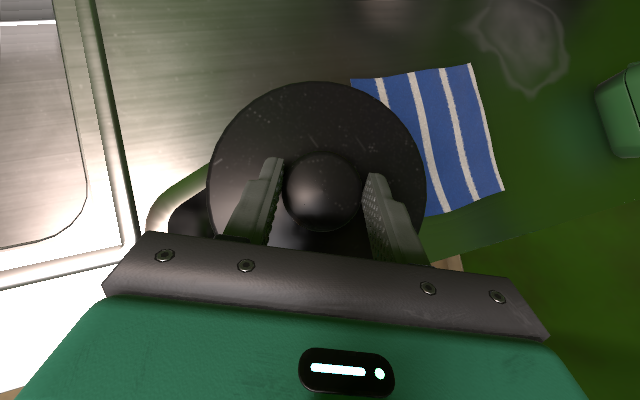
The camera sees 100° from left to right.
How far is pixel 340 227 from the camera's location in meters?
0.165

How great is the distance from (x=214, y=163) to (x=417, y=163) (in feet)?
0.436

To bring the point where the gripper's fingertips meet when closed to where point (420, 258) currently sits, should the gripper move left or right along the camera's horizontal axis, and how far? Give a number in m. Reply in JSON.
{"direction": "right", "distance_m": 0.036}

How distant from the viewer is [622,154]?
0.420 meters

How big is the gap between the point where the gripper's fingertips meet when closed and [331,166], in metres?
0.009

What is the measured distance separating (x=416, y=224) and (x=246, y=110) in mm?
134

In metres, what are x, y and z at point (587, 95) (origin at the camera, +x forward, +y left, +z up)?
(0.432, -0.430, 0.168)

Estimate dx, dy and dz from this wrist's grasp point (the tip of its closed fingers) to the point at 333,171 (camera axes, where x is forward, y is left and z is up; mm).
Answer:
(-3, -6, 5)

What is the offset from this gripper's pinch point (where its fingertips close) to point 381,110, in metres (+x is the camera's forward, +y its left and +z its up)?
(0.015, -0.038, 0.047)

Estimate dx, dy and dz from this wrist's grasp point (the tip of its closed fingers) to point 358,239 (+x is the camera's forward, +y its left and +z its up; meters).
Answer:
(0.012, -0.023, -0.038)

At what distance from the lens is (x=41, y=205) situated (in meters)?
0.403

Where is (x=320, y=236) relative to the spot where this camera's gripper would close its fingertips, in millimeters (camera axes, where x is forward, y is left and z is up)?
(9, 2, -36)

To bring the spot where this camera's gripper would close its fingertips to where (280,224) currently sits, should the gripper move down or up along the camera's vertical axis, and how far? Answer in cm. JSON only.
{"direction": "down", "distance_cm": 2.8}

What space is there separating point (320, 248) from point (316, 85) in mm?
106

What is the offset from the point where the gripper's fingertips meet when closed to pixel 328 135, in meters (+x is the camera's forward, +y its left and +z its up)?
(0.010, -0.003, 0.029)

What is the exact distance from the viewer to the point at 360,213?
0.176m

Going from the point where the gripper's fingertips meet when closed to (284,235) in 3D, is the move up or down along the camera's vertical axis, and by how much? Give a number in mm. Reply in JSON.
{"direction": "down", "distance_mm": 35}

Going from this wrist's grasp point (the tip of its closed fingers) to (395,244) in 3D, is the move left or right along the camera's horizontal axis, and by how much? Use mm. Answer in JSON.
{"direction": "right", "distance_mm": 28}

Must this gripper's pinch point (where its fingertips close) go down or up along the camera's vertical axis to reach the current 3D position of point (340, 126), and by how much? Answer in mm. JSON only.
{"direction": "up", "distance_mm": 36}

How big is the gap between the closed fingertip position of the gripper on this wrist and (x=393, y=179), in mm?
49
